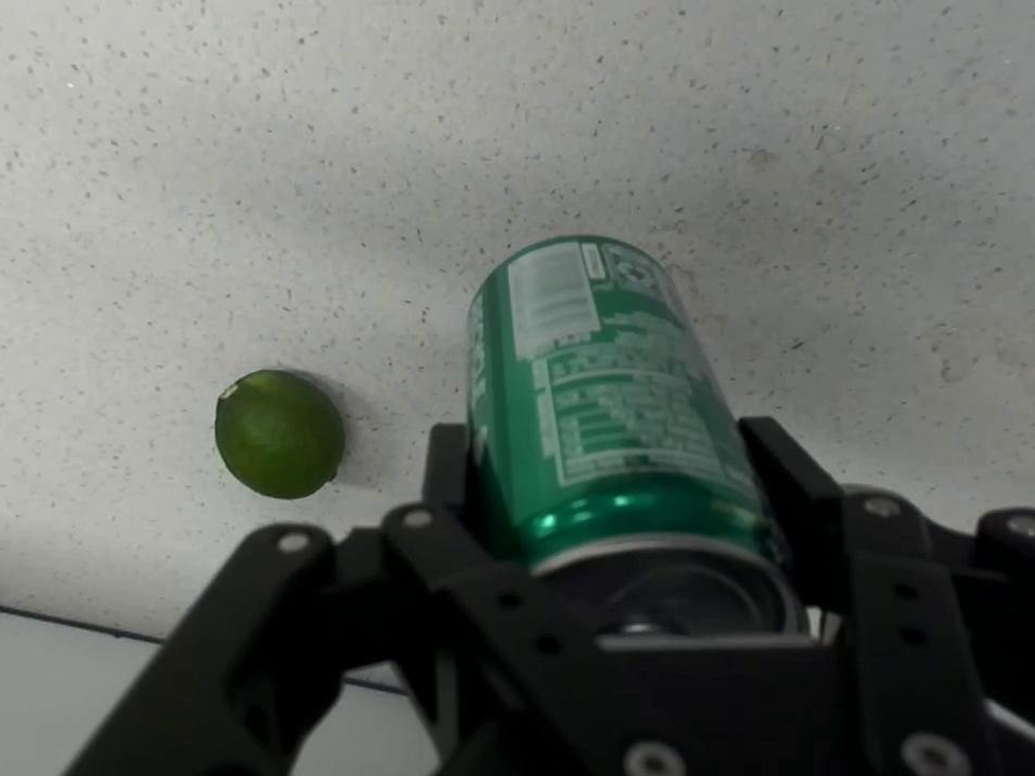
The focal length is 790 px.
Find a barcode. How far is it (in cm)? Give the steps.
Pixel: (549, 283)
Edges: (511, 309), (590, 289)
Apparent span = √((590 - 511)² + (309 - 289)²) = 81 px
True span ≈ 1.8 cm
Depth = focal length · true span / apparent span = 790 · 1.8 / 81 = 17.6 cm
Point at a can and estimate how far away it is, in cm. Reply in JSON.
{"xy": [620, 497], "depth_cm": 12.3}
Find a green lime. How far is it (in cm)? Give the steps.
Pixel: (280, 432)
Edges: (215, 429), (344, 439)
Apparent span = √((344 - 215)² + (439 - 429)²) = 129 px
True span ≈ 6.1 cm
Depth = focal length · true span / apparent span = 790 · 6.1 / 129 = 37.4 cm
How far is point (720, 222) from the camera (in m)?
0.35
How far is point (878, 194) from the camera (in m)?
0.34
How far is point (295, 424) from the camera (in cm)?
36.8
